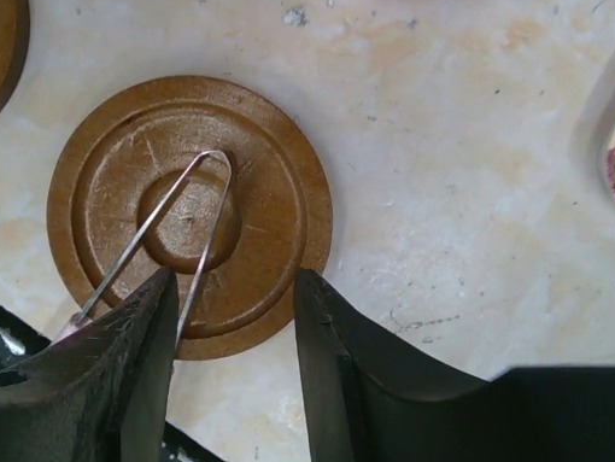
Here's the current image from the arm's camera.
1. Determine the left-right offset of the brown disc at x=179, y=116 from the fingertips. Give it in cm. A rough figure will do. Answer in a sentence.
To line the gripper up with the brown disc at x=179, y=116, it needs to move 2 centimeters to the left.
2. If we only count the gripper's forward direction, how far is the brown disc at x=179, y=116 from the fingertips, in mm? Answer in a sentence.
Along where the gripper points, the separation between its tips and the brown disc at x=179, y=116 is 70 millimeters.
